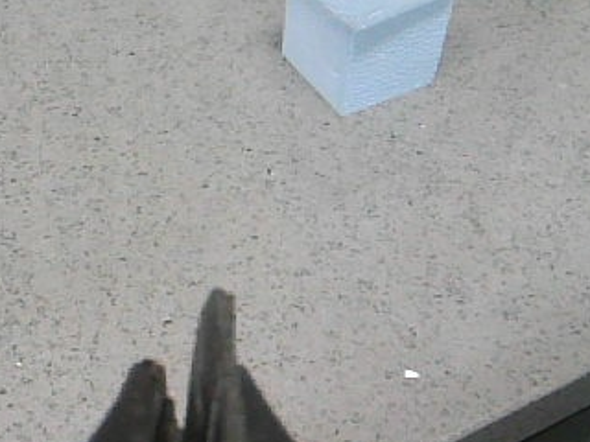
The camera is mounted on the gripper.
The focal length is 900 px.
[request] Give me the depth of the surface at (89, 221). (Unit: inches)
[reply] around 16.4 inches
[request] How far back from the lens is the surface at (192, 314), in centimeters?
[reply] around 38.5 centimeters
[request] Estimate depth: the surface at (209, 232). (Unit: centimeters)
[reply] around 41.6 centimeters
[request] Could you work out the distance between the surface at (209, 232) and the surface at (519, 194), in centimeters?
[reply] around 15.0 centimeters
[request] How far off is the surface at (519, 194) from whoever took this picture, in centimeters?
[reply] around 44.6 centimeters
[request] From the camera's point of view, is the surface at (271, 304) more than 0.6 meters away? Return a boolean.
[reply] false
